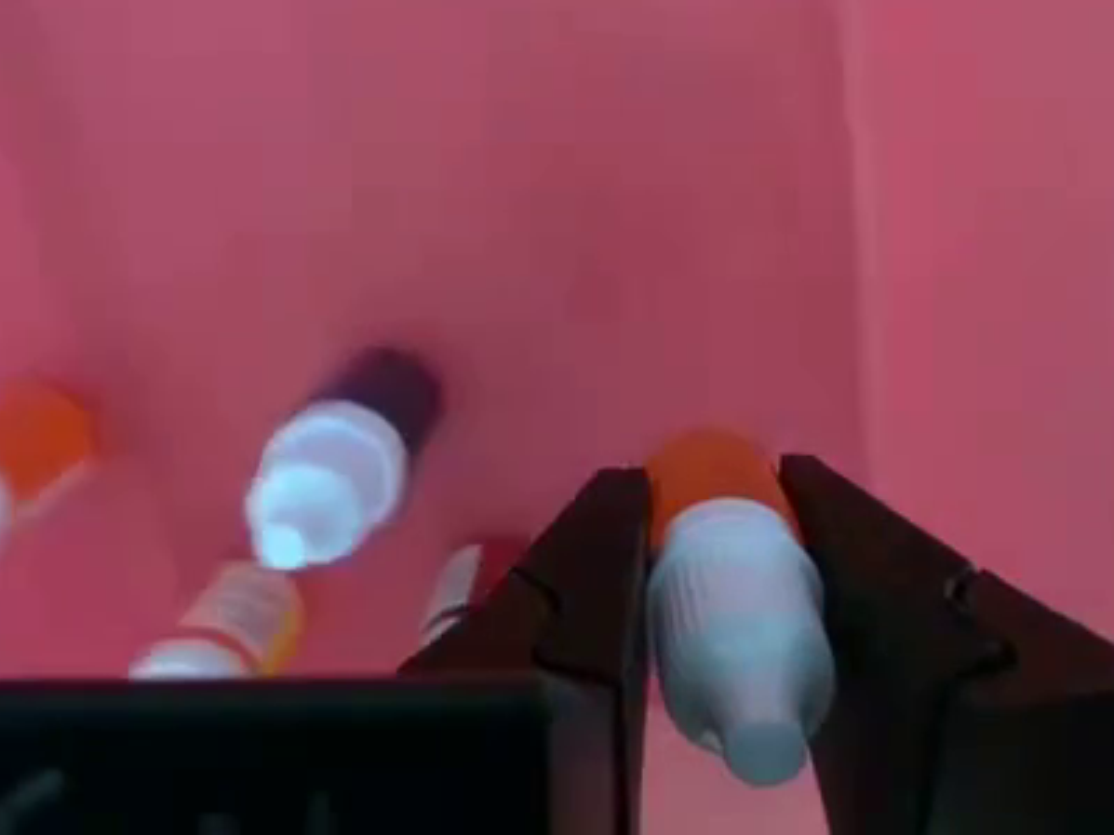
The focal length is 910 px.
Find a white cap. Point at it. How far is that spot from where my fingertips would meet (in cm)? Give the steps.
Where the fingertips would meet: pixel (709, 491), depth ≈ 10.9 cm
White cap: pixel (746, 671), depth ≈ 6.6 cm
Ahead = object depth - fingertip depth = 6.6 - 10.9 = -4.3 cm
Right of the fingertips ≈ -0.1 cm
Down from the fingertips ≈ 0.6 cm
Total distance = √(ahead² + right² + down²) = √((-4.3)² + (-0.1)² + 0.6²) = 4.3 cm
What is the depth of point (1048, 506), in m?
0.152
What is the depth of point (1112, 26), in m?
0.130
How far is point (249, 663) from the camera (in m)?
0.136
